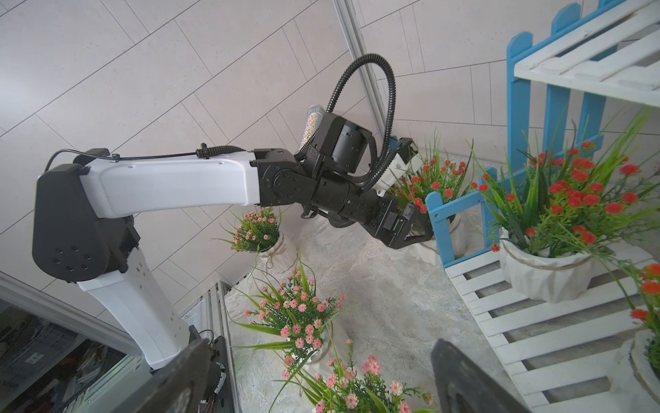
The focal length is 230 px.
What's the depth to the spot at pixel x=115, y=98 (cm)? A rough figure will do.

52 cm.

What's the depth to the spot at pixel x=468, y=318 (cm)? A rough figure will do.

36 cm.

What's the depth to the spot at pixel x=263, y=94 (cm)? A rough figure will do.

64 cm.

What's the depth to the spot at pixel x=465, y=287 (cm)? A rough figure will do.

38 cm.

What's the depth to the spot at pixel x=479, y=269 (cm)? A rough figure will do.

39 cm.

